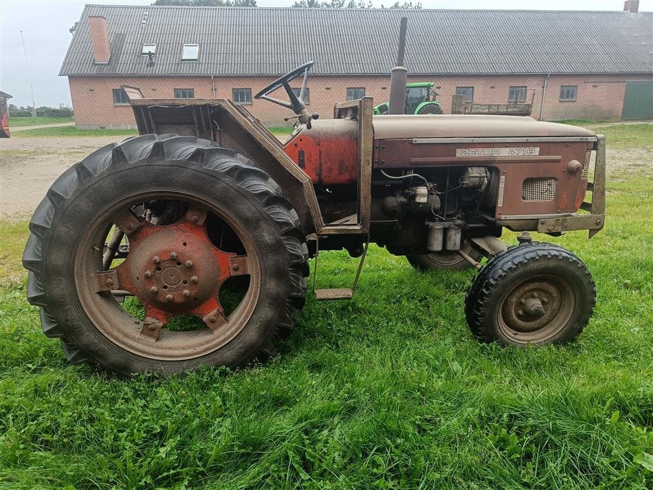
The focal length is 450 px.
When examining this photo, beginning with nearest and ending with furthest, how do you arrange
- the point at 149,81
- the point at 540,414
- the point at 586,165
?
the point at 540,414 < the point at 586,165 < the point at 149,81

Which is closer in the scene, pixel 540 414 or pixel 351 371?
pixel 540 414

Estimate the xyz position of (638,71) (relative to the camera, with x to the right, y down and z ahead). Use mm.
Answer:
(17391, -9701, 25297)

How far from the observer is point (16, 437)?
2.12 metres

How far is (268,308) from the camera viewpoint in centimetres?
261

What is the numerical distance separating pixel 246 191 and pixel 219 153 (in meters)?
0.28

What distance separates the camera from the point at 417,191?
3051 mm

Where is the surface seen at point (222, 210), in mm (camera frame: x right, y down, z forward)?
(-570, -191, 2494)

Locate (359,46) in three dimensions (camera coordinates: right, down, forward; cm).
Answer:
(185, -1113, 2547)

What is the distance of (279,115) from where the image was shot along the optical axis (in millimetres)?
24719

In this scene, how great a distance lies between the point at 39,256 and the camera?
2391 mm

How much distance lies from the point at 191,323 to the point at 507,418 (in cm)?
220

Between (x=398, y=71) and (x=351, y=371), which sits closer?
(x=351, y=371)

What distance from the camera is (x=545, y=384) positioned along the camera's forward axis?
2598 millimetres

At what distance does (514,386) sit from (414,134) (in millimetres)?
1703

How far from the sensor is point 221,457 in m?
2.04

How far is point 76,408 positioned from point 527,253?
9.03ft

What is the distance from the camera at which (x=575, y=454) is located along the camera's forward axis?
6.84ft

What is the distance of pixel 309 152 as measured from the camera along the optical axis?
3.06 m

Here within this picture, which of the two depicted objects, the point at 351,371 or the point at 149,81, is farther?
the point at 149,81

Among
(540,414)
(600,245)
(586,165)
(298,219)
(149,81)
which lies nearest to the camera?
(540,414)

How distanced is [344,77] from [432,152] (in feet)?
74.9

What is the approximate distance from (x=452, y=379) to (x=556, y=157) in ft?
5.92
